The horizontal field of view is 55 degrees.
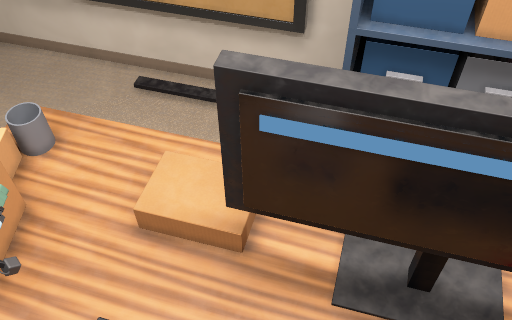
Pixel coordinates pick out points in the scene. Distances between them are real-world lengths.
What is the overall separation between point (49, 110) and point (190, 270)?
2.671ft

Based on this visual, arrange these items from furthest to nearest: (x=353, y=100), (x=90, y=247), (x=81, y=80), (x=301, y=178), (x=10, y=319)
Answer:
1. (x=81, y=80)
2. (x=90, y=247)
3. (x=10, y=319)
4. (x=301, y=178)
5. (x=353, y=100)

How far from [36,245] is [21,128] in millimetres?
363

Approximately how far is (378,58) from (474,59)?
0.343m

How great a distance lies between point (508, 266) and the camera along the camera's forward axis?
1.044 meters

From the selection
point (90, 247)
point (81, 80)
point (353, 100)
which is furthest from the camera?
point (81, 80)

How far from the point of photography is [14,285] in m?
1.243

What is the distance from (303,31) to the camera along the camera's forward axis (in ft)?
8.081

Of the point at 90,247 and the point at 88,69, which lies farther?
the point at 88,69

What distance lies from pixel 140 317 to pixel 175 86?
6.177ft

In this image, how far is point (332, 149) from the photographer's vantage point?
91.3cm

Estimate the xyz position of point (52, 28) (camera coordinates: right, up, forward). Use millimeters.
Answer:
(-1259, 814, 3041)

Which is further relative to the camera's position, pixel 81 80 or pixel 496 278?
pixel 81 80

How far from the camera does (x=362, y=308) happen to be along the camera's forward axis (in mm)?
1182

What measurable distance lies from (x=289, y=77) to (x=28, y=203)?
0.953m

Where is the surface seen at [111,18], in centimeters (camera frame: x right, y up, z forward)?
(-83.9, 82.1, 285.1)

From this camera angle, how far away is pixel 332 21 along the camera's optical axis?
2468mm

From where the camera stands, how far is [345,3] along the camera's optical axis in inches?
93.59

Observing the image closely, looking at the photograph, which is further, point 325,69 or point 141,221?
point 141,221

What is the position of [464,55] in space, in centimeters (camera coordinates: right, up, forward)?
(79.2, 39.7, 186.6)

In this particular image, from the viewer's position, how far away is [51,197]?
1429mm

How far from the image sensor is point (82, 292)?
4.031 ft

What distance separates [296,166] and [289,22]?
5.363ft
